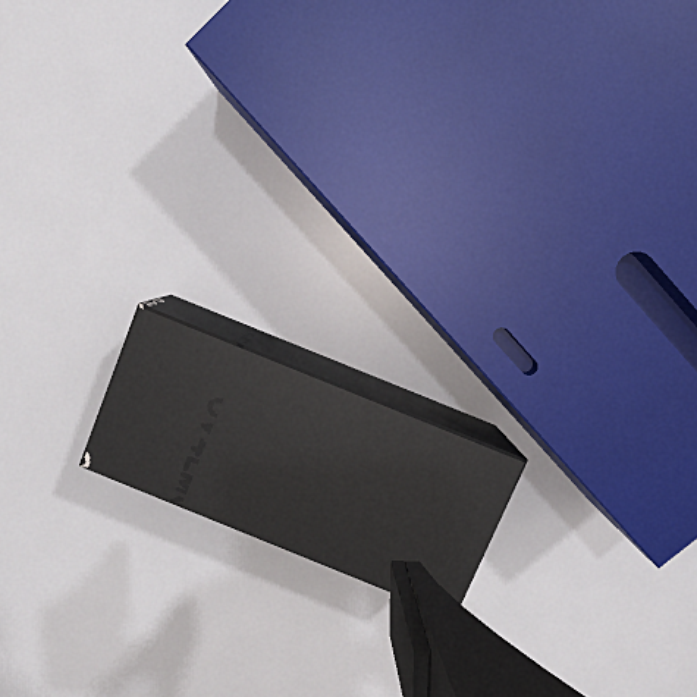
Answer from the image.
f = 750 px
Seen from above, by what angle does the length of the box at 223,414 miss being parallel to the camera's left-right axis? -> approx. 22°
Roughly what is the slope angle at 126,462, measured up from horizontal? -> approx. 0°
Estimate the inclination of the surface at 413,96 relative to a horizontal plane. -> approx. 0°
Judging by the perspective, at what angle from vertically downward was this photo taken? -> approx. 7°
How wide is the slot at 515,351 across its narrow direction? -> approx. 0.4 cm
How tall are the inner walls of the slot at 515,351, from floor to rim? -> approx. 0.5 cm
